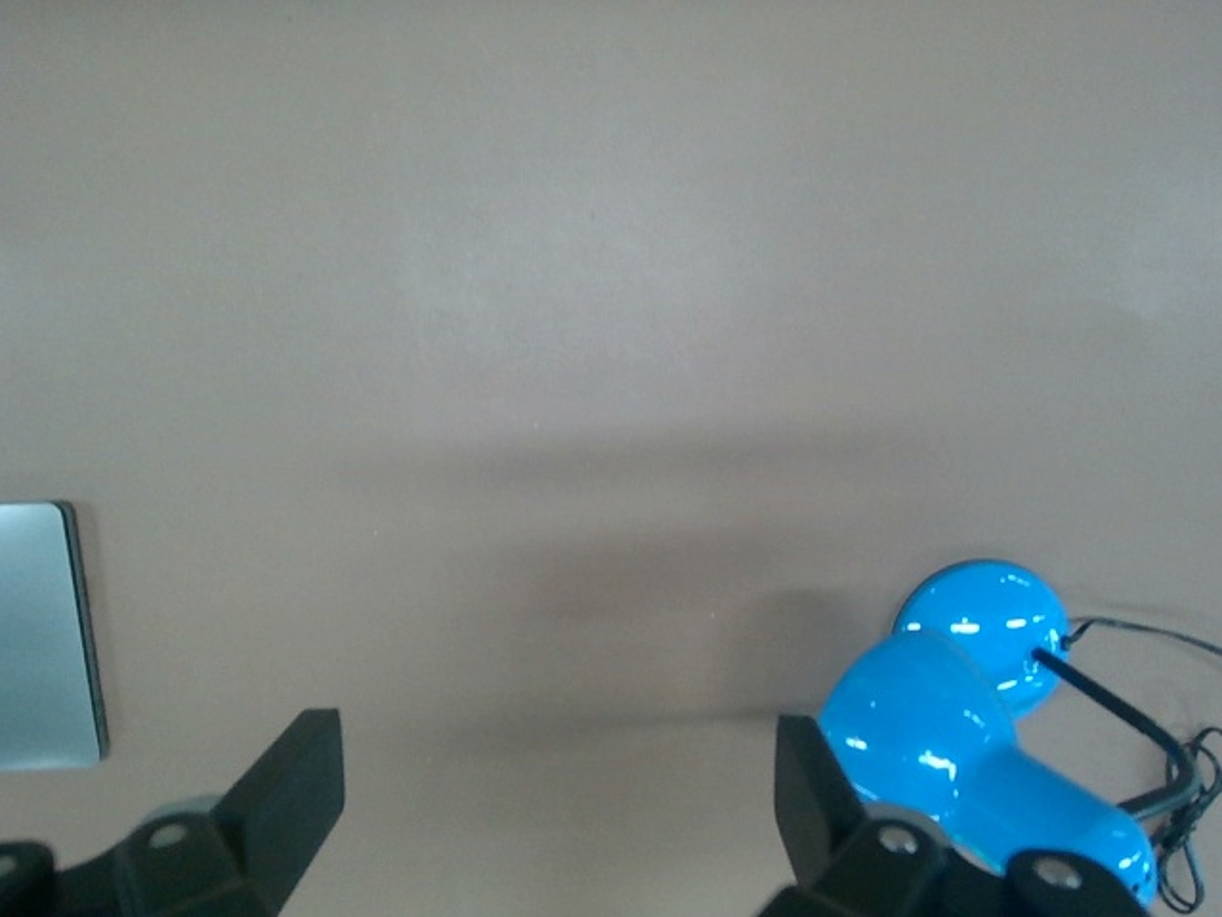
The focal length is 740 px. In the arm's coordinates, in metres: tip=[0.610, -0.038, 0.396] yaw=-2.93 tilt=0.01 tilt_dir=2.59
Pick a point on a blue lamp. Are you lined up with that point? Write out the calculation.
Blue lamp: pixel (919, 721)
Where the gripper would land: (592, 476)
Gap right in the image ≈ 0.157 m
Gap up in the image ≈ -0.089 m
Image right, in the arm's axes = (cos(yaw), sin(yaw)) = (cos(-2.93), sin(-2.93)) = (-0.978, -0.210)
Image up, in the arm's axes = (-sin(yaw), cos(yaw)) = (0.210, -0.978)
Move = gap right × image right + gap up × image up = 0.157 × (-0.978, -0.210) + (-0.089) × (0.210, -0.978) = (-0.172, 0.054) m
Goal = tip + move = (0.610, -0.038) + (-0.172, 0.054) = (0.438, 0.016) m
Distance to move = √((-0.172)² + 0.054²) = 0.180 m
Lined up (within 0.02 m)? 0.180 ≥ 0.02, so no
